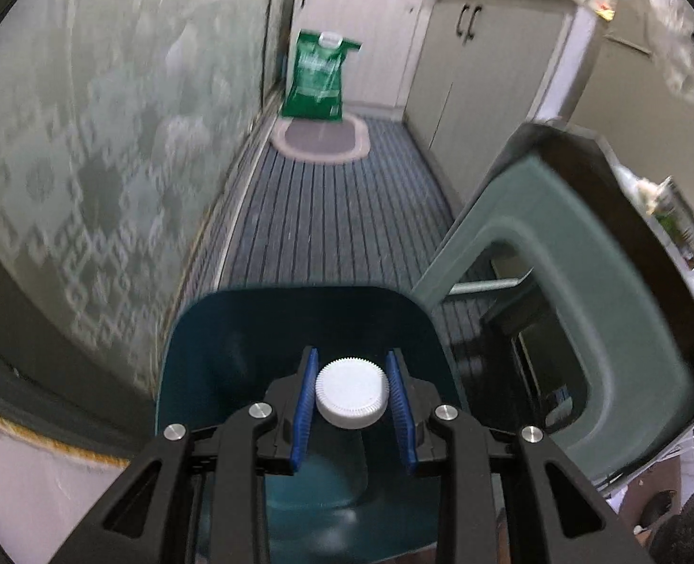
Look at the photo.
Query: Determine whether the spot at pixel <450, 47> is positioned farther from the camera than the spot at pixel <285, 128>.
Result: No
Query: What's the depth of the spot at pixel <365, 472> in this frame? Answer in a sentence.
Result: The spot at pixel <365, 472> sits 0.376 m from the camera.
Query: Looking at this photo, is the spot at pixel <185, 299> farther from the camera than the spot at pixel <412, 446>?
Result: Yes
